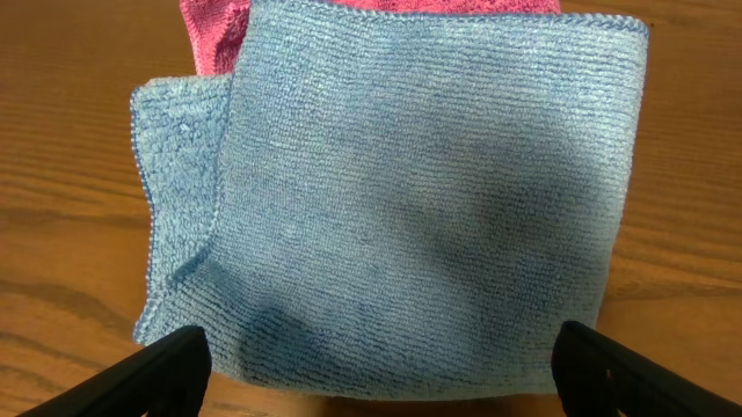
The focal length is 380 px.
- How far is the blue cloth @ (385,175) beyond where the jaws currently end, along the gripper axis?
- 4.6 cm
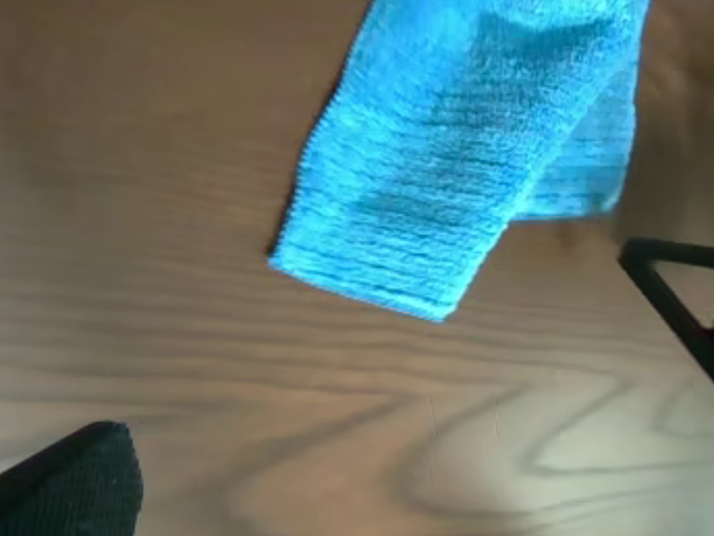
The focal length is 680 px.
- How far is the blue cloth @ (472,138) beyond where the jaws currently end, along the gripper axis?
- 19.7 cm
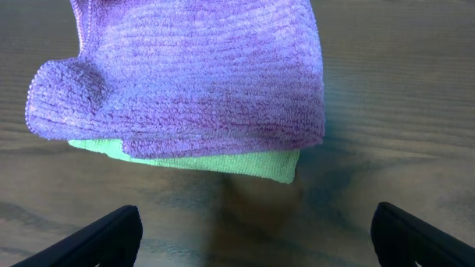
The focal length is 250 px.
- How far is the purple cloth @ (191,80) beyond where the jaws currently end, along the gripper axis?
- 7.7 cm
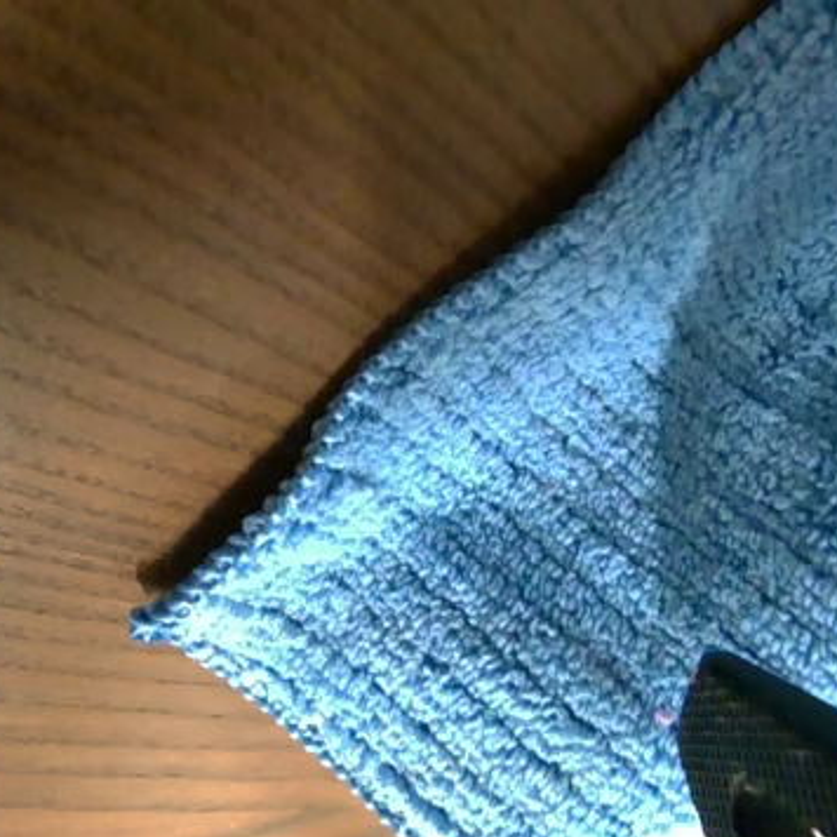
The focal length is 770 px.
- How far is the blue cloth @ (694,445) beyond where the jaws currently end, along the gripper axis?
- 2.4 cm
